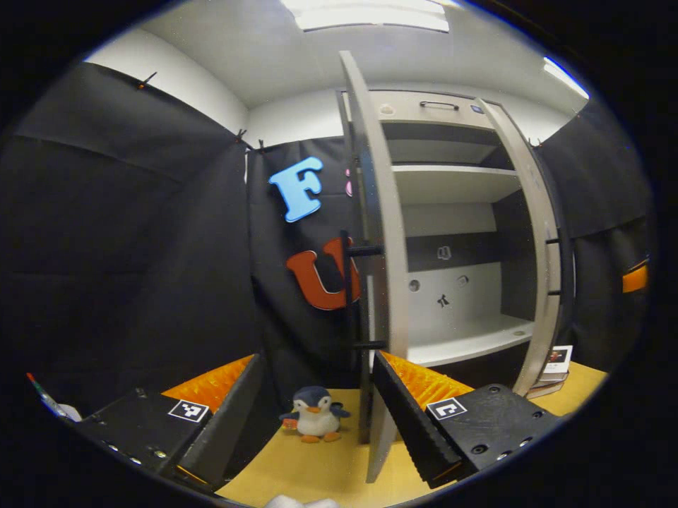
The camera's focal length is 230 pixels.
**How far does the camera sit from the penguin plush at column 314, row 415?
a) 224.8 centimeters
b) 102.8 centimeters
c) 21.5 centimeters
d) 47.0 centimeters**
d) 47.0 centimeters

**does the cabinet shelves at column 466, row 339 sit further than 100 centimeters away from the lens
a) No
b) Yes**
a) No

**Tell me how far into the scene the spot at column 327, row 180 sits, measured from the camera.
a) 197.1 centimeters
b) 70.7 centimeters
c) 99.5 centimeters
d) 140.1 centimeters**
c) 99.5 centimeters

